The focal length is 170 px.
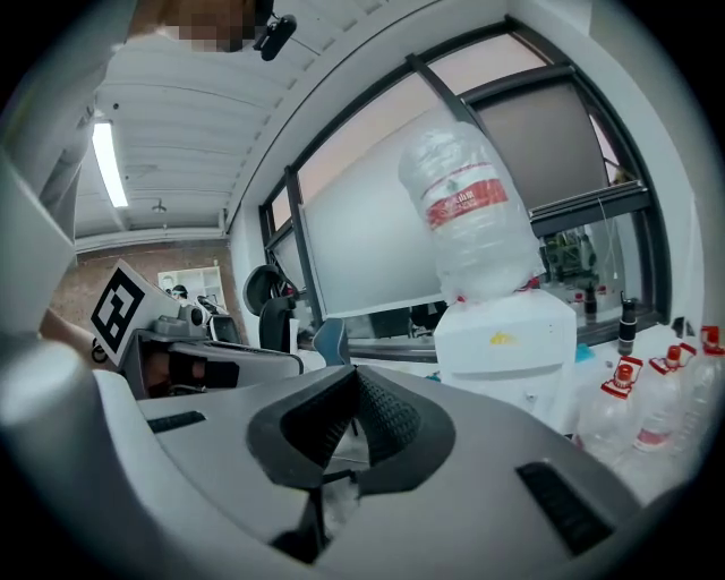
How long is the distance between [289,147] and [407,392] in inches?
87.28

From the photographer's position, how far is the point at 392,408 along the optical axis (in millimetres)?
69

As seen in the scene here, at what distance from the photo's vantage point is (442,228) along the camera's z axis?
0.366 m

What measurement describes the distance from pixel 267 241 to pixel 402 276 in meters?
2.109

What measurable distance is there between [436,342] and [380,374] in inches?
12.51

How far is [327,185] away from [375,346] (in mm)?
1593

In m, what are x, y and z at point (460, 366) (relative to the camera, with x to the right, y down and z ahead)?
(0.219, 0.179, 0.321)

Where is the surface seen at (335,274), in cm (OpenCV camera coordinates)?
(-22.5, -9.4, 158.4)

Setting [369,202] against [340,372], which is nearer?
[340,372]

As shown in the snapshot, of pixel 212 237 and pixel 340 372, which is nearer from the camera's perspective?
pixel 340 372

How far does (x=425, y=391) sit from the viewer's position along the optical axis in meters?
0.069

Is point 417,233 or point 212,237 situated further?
point 212,237

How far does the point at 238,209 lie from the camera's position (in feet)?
7.323

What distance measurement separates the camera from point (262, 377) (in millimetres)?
113

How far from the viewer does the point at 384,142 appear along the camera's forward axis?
106.3 centimetres

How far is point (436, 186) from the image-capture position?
1.125 ft

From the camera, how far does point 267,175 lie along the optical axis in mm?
1770

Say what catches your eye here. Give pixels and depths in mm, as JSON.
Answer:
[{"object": "dispenser", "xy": [506, 341], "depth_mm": 259}]
